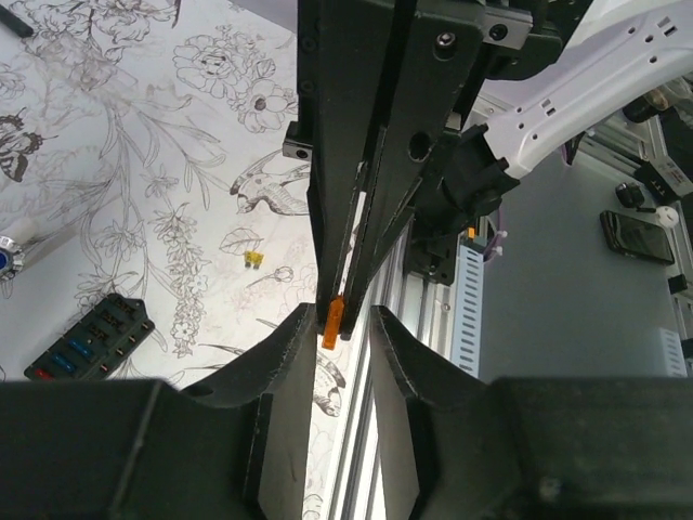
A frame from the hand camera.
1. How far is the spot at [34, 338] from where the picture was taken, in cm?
36.4 cm
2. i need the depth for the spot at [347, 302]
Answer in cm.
16.2 cm
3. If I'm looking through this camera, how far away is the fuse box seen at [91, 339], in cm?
35.5 cm
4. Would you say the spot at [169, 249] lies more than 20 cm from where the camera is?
Yes
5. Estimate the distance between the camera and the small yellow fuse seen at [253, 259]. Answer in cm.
46.9 cm
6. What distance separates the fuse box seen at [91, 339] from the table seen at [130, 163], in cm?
20.6 cm
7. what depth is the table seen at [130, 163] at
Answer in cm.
46.3 cm
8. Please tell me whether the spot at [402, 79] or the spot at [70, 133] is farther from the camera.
The spot at [70, 133]
